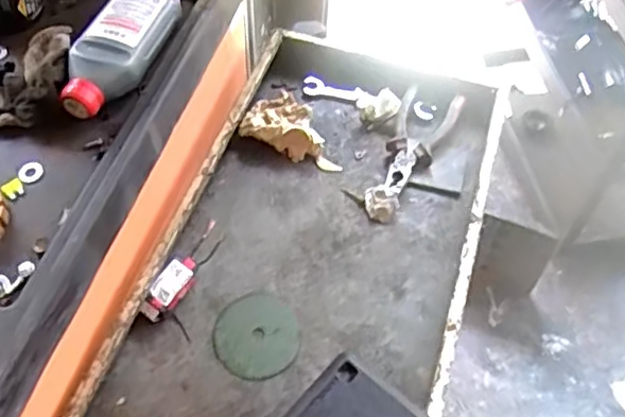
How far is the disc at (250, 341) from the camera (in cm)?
72.6
